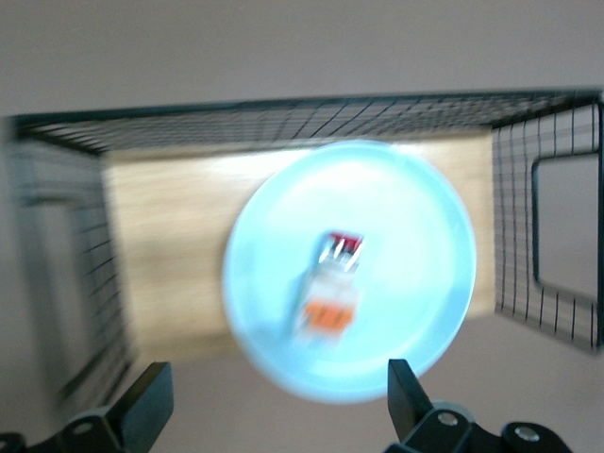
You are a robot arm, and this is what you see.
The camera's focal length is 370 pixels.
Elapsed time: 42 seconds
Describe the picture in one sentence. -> A robot gripper hovers over a black wire basket with a wooden base, where a light blue plate holds a small clear item with a red top and an orange patch.
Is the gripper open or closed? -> The gripper is open.
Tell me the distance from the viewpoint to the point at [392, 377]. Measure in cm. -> It's 14.0 cm away.
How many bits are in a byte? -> Eight bits
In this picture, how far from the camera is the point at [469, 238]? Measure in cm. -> I'd estimate 28.7 cm.
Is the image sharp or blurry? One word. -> Blurry
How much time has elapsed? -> 42 seconds
